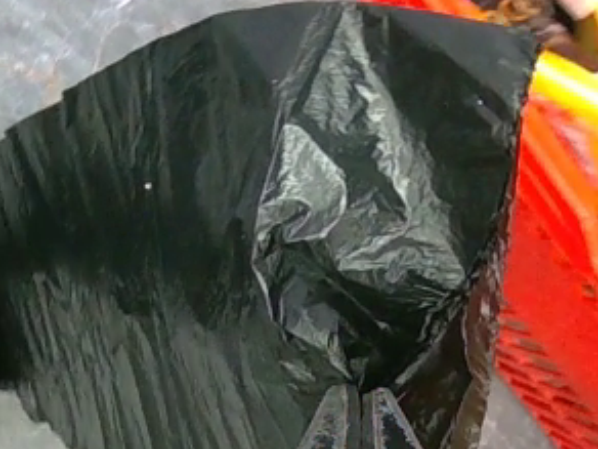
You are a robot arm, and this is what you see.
Comparing pixel (523, 17) with pixel (310, 222), the object at greater depth is pixel (523, 17).
A string stretched from pixel (310, 222) to pixel (568, 54) would measure 312mm.
In the comparison between pixel (265, 283) and pixel (134, 1), the closer to the camera is pixel (265, 283).
Looking through the camera, pixel (398, 142) is about 142mm away.
